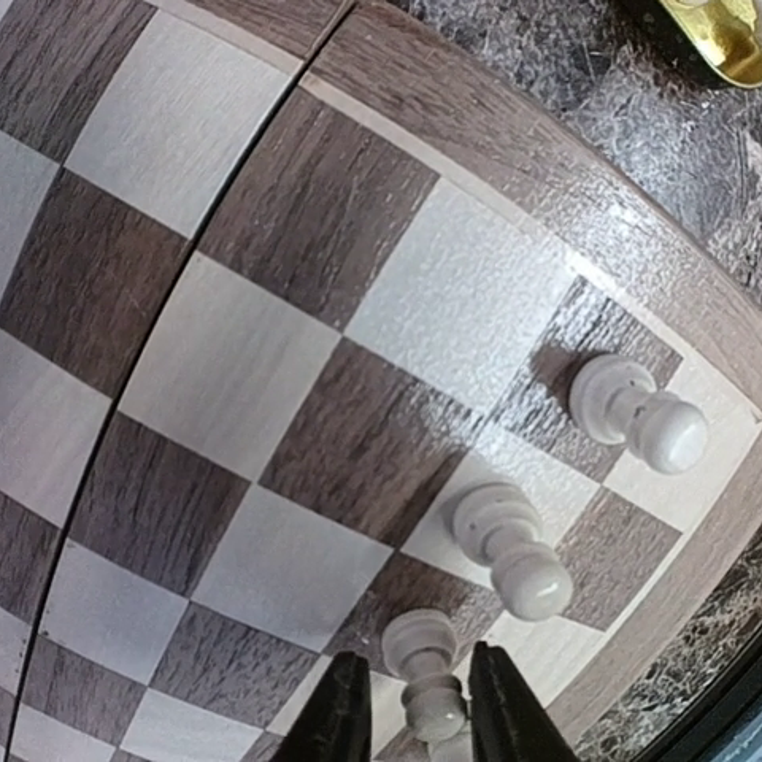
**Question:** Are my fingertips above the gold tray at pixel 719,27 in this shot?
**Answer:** no

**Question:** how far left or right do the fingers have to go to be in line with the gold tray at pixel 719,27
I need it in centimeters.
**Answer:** 7.8 cm to the right

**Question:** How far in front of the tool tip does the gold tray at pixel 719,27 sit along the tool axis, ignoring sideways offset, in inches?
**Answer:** 2.8 in

